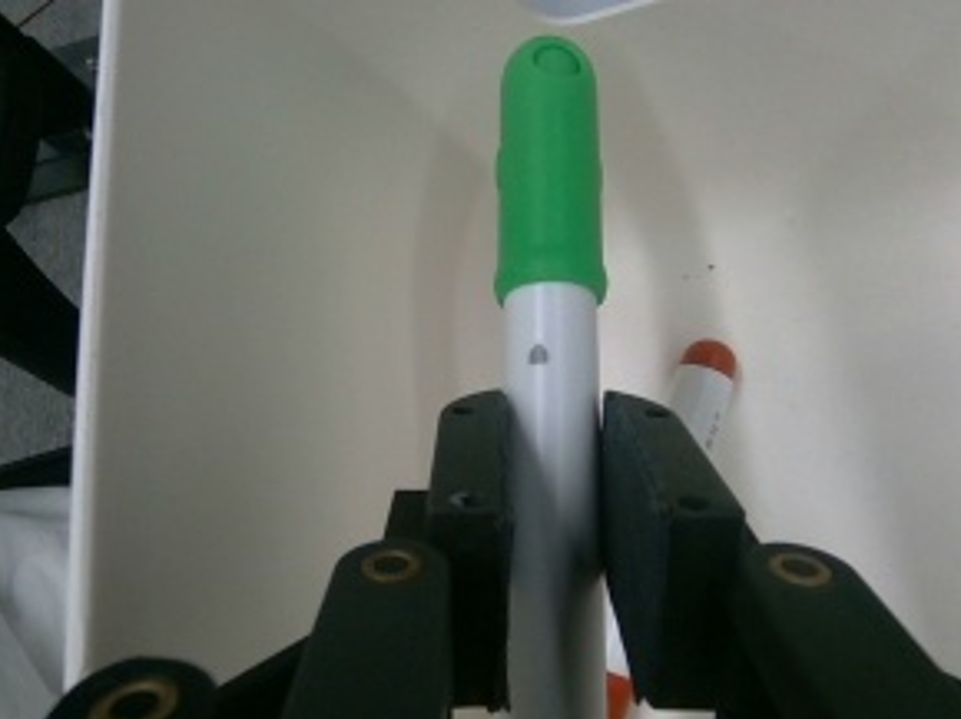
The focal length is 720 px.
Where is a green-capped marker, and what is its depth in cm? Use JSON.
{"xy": [551, 167], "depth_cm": 10.9}
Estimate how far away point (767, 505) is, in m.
0.185
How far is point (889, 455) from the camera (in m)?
0.182
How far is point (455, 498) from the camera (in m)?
0.076
